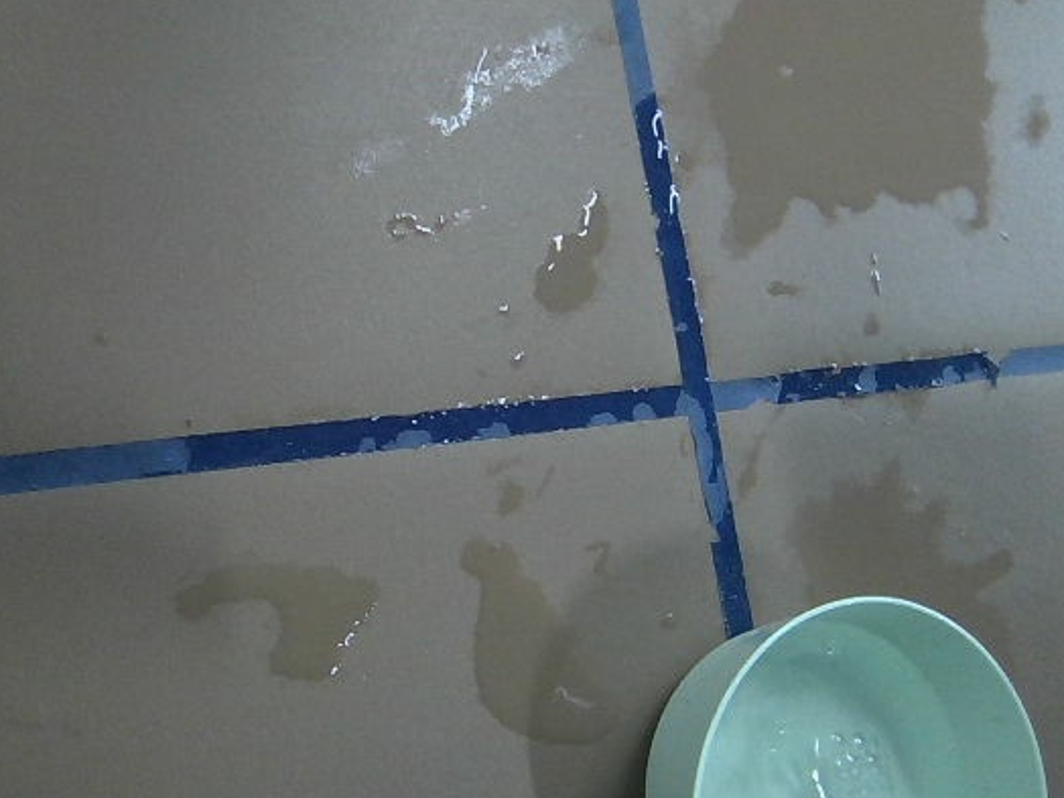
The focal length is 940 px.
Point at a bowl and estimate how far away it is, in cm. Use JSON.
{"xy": [847, 772], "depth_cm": 29.7}
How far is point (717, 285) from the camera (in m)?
0.313
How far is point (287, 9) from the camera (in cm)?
27.8
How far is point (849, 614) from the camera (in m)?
0.270
